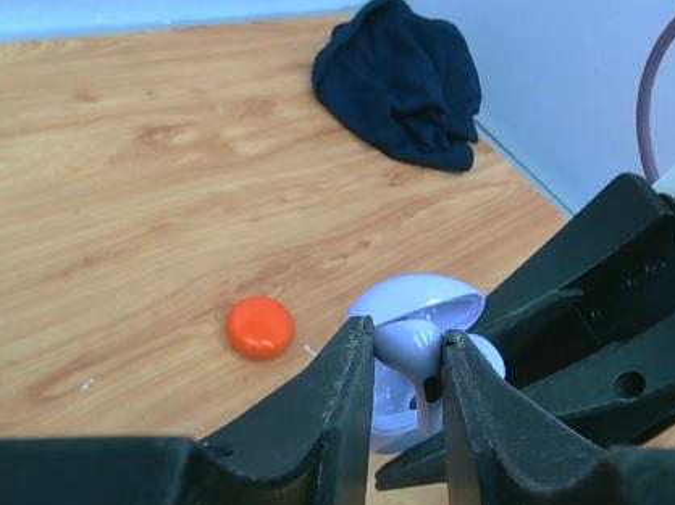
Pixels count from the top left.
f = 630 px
**Question:** Width across the orange round case @ (259, 326), please.
A. 12.7 cm B. 2.9 cm C. 4.8 cm D. 7.8 cm
**Answer:** C

